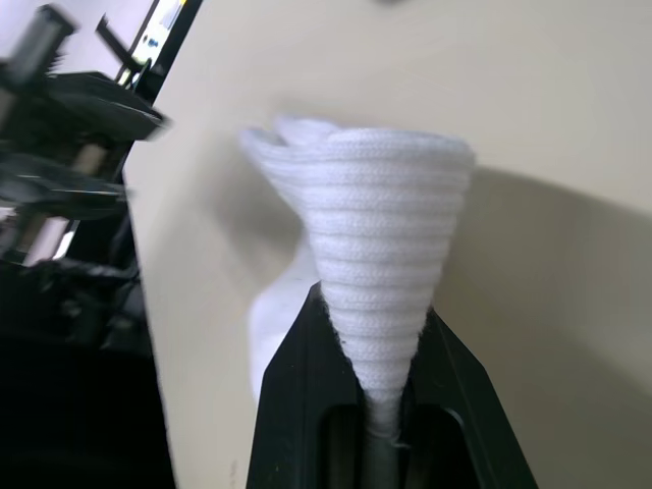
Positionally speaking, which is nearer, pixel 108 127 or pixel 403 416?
pixel 403 416

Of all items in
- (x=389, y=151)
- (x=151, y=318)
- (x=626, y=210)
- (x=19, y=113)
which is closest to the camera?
(x=389, y=151)

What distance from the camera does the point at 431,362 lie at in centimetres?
6.2

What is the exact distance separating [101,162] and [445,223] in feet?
0.619

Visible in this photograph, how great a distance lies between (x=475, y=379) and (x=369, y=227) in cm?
2.9

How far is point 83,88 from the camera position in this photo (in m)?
0.169

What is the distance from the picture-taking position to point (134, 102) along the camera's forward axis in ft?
0.579

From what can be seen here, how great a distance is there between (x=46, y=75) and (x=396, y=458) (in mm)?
193

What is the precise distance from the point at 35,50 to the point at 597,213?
0.207m

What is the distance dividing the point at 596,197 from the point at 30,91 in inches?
8.14

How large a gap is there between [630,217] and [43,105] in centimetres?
21.3

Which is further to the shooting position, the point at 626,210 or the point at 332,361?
the point at 626,210

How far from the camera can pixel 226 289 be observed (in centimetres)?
23.7

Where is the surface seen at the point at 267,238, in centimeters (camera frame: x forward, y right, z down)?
(22.1, -3.2, -0.3)

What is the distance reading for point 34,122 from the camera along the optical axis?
16.6cm

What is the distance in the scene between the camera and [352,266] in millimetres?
60

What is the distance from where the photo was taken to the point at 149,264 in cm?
36.3

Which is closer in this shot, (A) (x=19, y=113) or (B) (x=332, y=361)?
(B) (x=332, y=361)

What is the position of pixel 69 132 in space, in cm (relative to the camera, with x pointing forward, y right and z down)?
(17.9, -11.6, -5.1)

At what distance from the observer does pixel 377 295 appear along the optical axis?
0.197ft

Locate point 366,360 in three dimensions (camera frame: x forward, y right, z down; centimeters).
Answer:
(6.0, 0.6, 1.7)

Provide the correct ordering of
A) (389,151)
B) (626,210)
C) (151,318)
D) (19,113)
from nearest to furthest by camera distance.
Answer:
(389,151) → (626,210) → (19,113) → (151,318)

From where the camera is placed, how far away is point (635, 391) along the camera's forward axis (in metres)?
0.086
